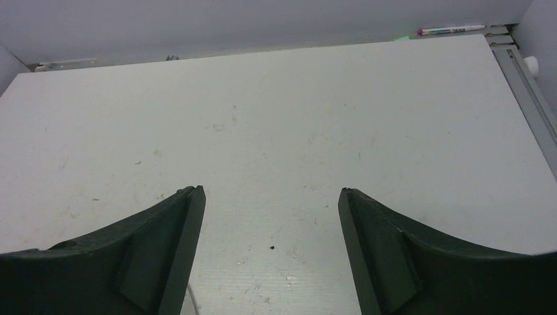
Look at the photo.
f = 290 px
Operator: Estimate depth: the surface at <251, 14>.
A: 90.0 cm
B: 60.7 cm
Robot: B
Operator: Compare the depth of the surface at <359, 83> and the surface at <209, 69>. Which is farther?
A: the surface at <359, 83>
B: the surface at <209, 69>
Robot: B
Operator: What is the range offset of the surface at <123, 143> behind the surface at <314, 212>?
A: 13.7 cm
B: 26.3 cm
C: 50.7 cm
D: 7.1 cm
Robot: A
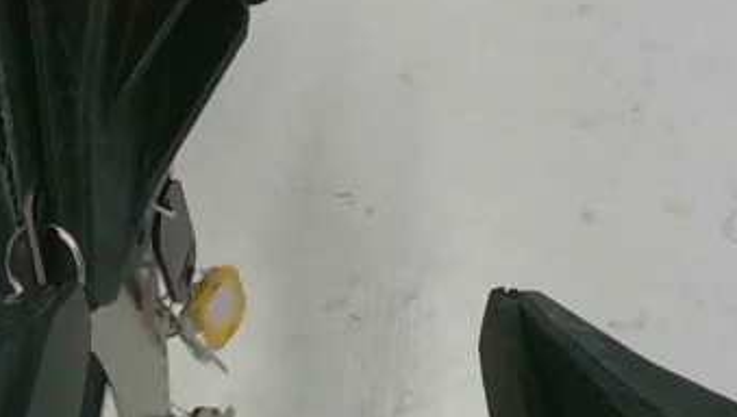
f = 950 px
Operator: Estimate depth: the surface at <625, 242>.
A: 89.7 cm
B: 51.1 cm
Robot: B
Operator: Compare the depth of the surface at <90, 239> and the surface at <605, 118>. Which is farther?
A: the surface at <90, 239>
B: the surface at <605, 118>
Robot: B
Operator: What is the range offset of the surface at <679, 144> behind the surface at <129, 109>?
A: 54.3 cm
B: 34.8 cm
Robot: B
